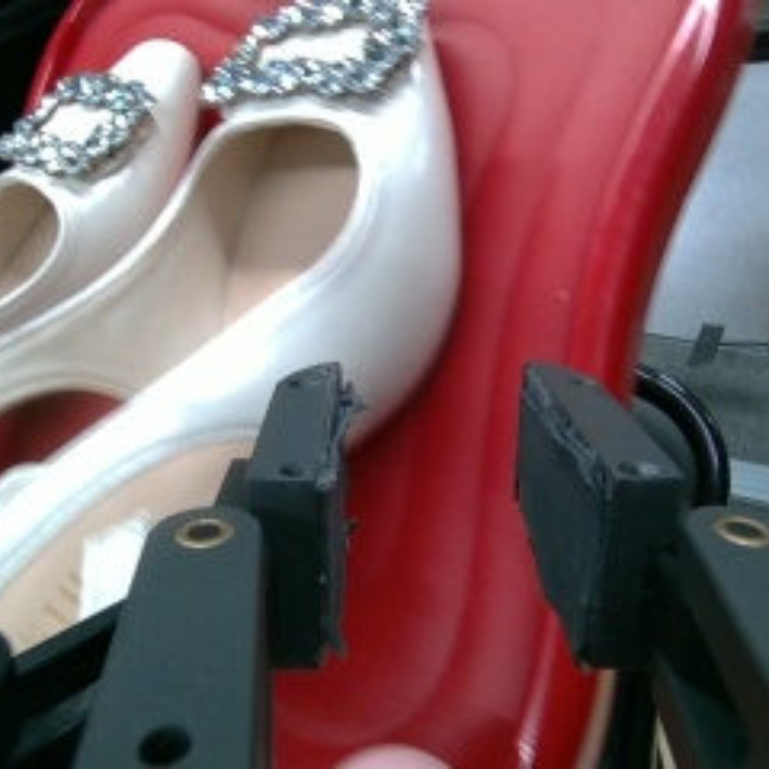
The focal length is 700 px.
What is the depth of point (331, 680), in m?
0.17
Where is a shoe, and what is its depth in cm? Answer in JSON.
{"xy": [68, 206], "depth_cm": 20.6}
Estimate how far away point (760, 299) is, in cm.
161.6
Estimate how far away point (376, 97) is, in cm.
16.2
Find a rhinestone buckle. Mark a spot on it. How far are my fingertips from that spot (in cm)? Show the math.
Where the fingertips would meet: pixel (430, 437), depth ≈ 11.2 cm
Rhinestone buckle: pixel (30, 148), depth ≈ 21.8 cm
Ahead = object depth - fingertip depth = 21.8 - 11.2 = 10.6 cm
Right of the fingertips ≈ -11.8 cm
Down from the fingertips ≈ -8.3 cm
Total distance = √(ahead² + right² + down²) = √(10.6² + (-11.8)² + (-8.3)²) = 17.9 cm
